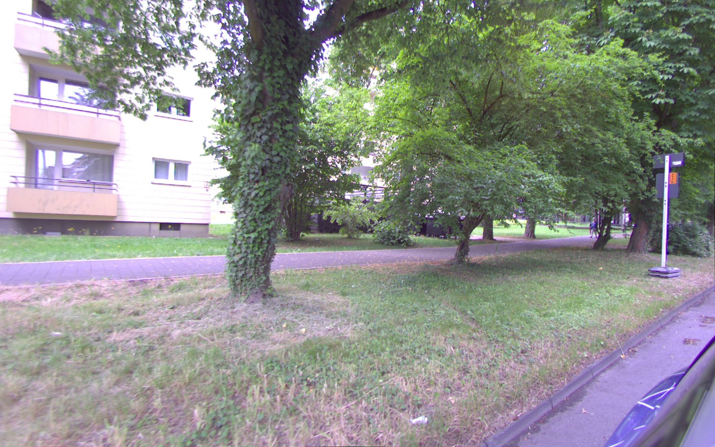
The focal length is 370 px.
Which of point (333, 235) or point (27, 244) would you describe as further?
point (333, 235)

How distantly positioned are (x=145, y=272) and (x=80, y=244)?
19.9 ft

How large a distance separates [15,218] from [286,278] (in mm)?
12076

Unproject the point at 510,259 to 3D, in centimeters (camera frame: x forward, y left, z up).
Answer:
(1150, -490, -120)

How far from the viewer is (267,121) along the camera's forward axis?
3.93 m

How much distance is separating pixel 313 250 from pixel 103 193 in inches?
325

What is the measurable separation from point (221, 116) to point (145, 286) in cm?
335

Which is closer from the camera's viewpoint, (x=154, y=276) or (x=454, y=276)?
(x=154, y=276)

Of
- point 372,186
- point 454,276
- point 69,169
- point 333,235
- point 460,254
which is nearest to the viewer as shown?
point 372,186

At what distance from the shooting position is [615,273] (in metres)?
9.33

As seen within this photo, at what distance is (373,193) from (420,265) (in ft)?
12.6

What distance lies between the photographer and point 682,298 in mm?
6926

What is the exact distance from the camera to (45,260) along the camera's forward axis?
25.7 ft

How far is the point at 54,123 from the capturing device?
503 inches

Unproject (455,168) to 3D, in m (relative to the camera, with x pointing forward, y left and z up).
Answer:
(6.52, -1.82, 0.85)

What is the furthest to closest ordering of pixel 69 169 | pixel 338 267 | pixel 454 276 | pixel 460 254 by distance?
pixel 69 169 > pixel 460 254 > pixel 338 267 > pixel 454 276

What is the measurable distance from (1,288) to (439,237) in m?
18.2

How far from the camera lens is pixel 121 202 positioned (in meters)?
14.5

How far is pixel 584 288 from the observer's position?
7305 mm

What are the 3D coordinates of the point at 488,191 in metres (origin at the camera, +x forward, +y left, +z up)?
(5.82, -2.14, 0.42)

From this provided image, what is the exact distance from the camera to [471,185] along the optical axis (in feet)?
20.0

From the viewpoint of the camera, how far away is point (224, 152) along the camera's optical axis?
4.49 metres

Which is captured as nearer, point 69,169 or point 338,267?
point 338,267
